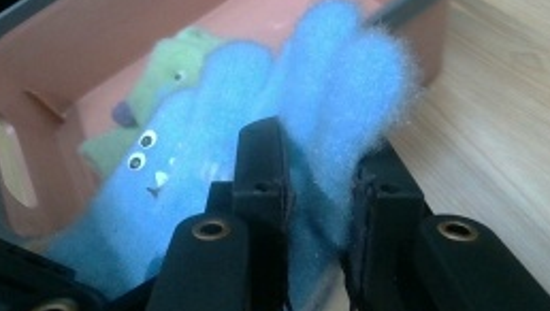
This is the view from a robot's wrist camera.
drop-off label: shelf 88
Q: If I'm looking through this camera, how far away is the bin at pixel x=26, y=62?
A: ~318 mm
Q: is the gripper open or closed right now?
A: its jaws are at least partly open, with a gap between them where the fuzzy blue thing sits.
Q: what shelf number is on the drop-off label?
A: shelf 88
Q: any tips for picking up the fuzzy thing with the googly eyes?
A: squeeze it gently around its soft body and avoid pulling on the eyes so they don't come off.
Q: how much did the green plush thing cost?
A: can't tell from the photo
